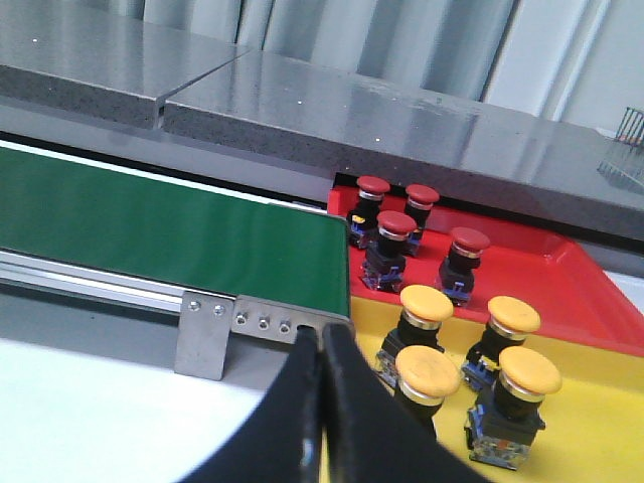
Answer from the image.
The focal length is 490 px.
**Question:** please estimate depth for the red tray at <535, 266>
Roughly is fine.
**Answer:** 62 centimetres.

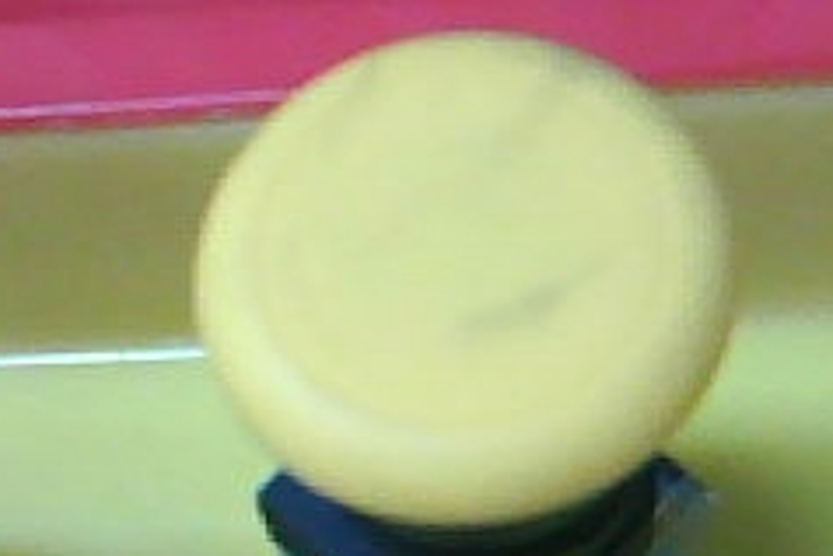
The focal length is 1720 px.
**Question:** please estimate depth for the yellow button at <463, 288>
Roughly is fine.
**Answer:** 12 centimetres.

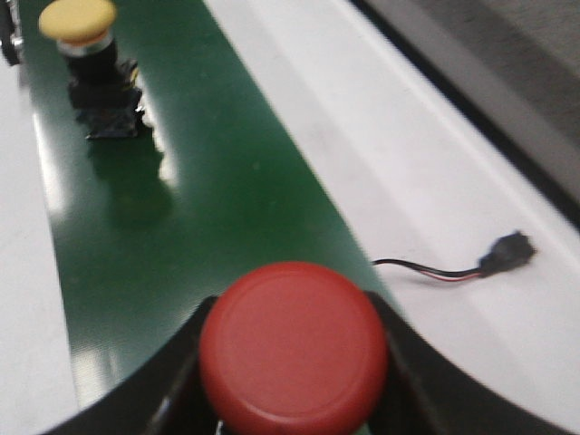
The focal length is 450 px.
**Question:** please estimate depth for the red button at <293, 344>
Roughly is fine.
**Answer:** 8 centimetres.

